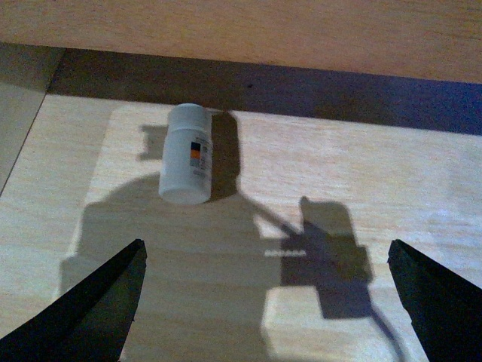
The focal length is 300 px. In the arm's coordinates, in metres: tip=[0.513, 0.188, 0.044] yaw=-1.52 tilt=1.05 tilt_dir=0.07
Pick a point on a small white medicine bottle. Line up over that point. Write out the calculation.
Small white medicine bottle: at (184, 182)
Spot straight below the gripper: (258, 291)
Gap right in the picture ≈ -0.039 m
Gap up in the picture ≈ 0.048 m
Picture right, in the arm's axes = (cos(yaw), sin(yaw)) = (cos(-1.52), sin(-1.52)) = (0.051, -0.999)
Picture up, in the arm's axes = (-sin(yaw), cos(yaw)) = (0.999, 0.051)
Move = gap right × picture right + gap up × picture up = -0.039 × (0.051, -0.999) + 0.048 × (0.999, 0.051) = (0.046, 0.041) m
Target = tip + move = (0.513, 0.188) + (0.046, 0.041) = (0.559, 0.229) m
Length of the move = √(0.046² + 0.041²) = 0.062 m
Lined up to begin with (within 0.02 m)? 0.062 ≥ 0.02, so no
